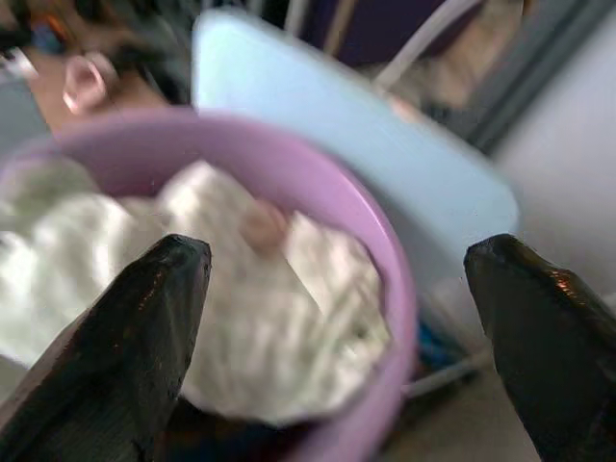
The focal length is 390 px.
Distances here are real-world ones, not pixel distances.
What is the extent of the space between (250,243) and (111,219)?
0.336ft

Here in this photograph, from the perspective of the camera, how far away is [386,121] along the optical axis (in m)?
0.33

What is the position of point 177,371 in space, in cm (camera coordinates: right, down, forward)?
(-2.8, 3.2, 8.6)

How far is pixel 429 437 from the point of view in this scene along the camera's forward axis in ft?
2.82

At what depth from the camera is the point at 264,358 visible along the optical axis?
0.876ft

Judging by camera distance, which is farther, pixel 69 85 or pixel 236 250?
pixel 69 85

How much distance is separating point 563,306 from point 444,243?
289 millimetres

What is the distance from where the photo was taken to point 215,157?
34.7cm

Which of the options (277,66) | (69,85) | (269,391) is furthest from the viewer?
(69,85)

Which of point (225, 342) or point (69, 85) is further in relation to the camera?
point (69, 85)

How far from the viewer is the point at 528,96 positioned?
1.932 ft

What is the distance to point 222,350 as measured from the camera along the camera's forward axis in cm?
26.1

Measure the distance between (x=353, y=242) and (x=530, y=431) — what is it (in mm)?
256

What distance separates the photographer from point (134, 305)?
0.07 meters

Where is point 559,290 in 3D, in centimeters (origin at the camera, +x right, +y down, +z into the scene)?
(4.6, 1.2, 7.1)

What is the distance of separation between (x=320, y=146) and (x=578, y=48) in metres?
0.42

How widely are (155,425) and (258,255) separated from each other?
236 mm

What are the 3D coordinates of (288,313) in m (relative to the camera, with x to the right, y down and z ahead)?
(-0.014, 0.064, 0.288)

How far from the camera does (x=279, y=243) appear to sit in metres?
0.32

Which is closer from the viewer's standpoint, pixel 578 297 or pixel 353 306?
pixel 578 297

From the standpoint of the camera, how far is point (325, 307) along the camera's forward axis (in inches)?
11.46

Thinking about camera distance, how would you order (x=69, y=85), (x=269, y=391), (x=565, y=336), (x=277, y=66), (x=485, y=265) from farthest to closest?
(x=69, y=85)
(x=277, y=66)
(x=269, y=391)
(x=485, y=265)
(x=565, y=336)

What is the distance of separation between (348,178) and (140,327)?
28.3 centimetres
